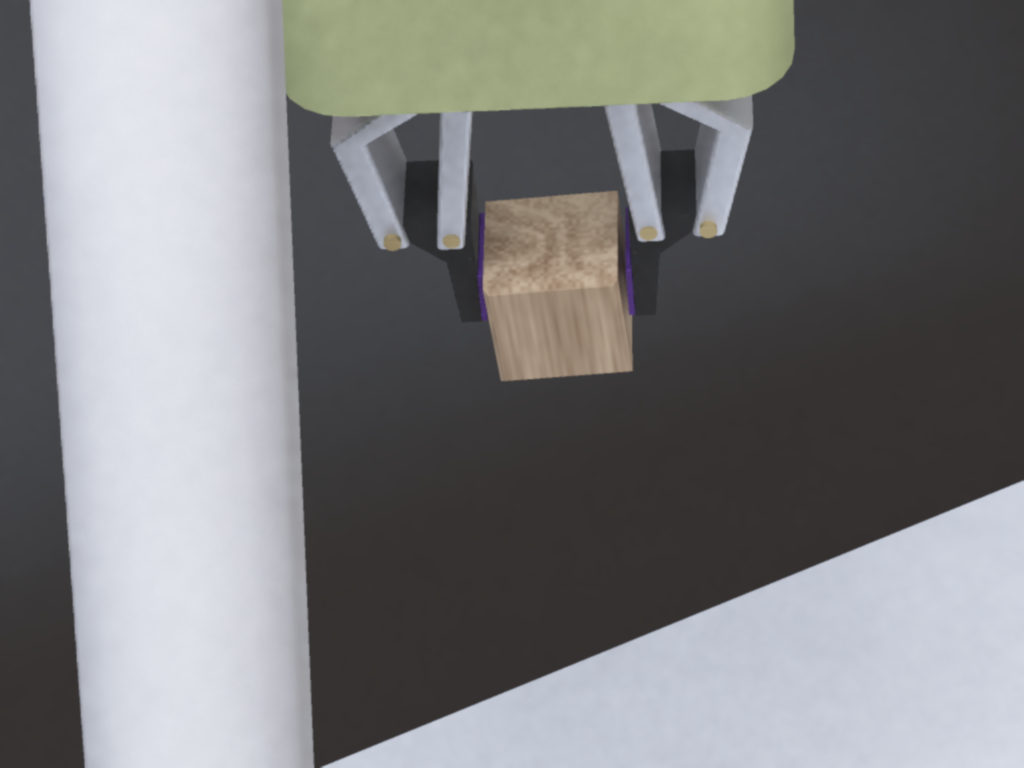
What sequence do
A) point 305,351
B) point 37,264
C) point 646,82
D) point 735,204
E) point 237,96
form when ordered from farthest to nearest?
point 735,204 > point 305,351 > point 37,264 > point 646,82 > point 237,96

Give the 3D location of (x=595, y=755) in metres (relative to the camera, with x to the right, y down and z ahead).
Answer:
(0.028, 0.122, 1.174)

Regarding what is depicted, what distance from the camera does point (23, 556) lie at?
120.9cm

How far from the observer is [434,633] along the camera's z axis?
52.42 inches

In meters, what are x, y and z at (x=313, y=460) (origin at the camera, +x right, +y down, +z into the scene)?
(-0.071, 0.027, 1.265)

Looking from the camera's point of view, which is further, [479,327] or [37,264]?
[479,327]

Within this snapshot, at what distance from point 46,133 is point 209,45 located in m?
0.036

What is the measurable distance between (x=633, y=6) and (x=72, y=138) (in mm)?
249

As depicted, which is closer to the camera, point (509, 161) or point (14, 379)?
point (14, 379)

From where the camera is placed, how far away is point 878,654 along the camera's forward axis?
1220 mm

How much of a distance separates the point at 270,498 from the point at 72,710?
0.628m

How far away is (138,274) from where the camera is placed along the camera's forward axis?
1.998 feet

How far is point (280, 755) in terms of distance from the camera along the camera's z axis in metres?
0.657

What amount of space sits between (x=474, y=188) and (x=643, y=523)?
0.475 metres

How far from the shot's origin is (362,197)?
887 mm

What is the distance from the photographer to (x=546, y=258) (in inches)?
35.86

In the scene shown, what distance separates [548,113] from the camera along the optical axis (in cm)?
126.4

